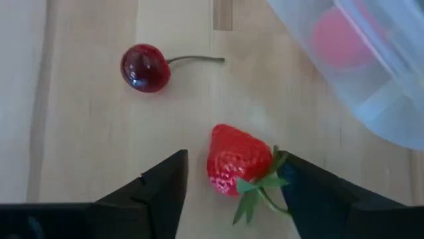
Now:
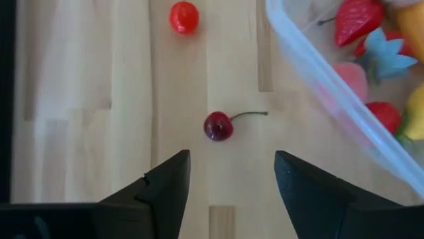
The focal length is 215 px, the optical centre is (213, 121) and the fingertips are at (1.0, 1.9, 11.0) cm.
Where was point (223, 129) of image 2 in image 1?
[154, 72]
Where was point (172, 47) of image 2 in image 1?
out of view
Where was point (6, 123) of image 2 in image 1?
out of view
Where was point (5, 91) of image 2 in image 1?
out of view
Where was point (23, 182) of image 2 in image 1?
out of view
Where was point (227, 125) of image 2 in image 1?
[161, 68]
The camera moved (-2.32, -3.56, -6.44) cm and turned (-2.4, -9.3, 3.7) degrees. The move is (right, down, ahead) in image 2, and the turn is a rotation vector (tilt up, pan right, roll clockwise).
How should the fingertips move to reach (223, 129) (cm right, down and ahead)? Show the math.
Same point in image 1: (154, 72)
Lens distortion: small
With the camera's turn undone = (154, 72) rotated by (2.4, 9.3, -3.7) degrees = (187, 67)
Parallax in y = 67 - 129 = -62 px
Pixels from centre = 67 - 121 = -54 px
Depth = (focal length × move down - pixels from centre × move ahead) / parallax = (215 × (-3.56) - (-54) × (-6.44)) / (-62) = (-765.4 - 347.76) / (-62) = -1113.16 / (-62) = 18.0 cm
Right of the camera = (x - centre x) × depth / focal length = (223 - 213) × 18.0 / 215 = 0.8 cm
Down from the camera = (y - centre y) × depth / focal length = (129 - 121) × 18.0 / 215 = 0.7 cm
From the fingertips = (right, down, depth) - fingertips = (0.8, 0.7, 18.0) - (1.0, 1.9, 11.0) = (-0.2, -1.2, 7.0) cm
Is that point where the fingertips would close? no
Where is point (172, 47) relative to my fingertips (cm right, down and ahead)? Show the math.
Same point in image 1: out of view, so can't triangulate
Estimated depth ≈ 20.5 cm
Right of the camera = (x - centre x) × depth / focal length = (172 - 213) × 20.5 / 215 = -3.9 cm
Down from the camera = (y - centre y) × depth / focal length = (47 - 121) × 20.5 / 215 = -7.1 cm
From the fingertips = (right, down, depth) - fingertips = (-3.9, -7.1, 20.5) - (1.0, 1.9, 11.0) = (-4.9, -9.0, 9.5) cm
Is that point where the fingertips would close? no
